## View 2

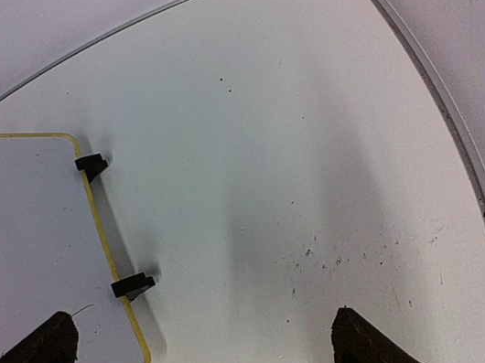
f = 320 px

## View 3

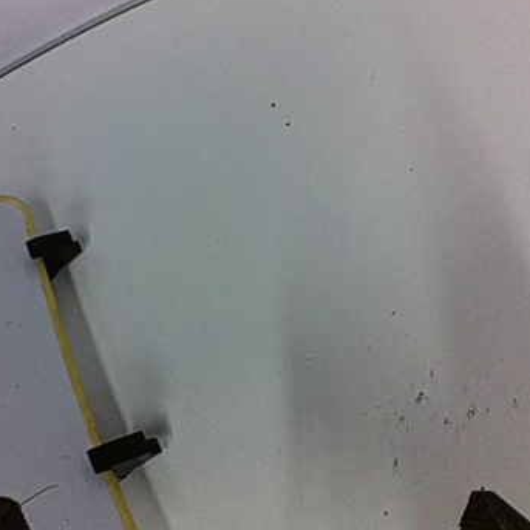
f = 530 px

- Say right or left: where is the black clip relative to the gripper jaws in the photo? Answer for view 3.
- left
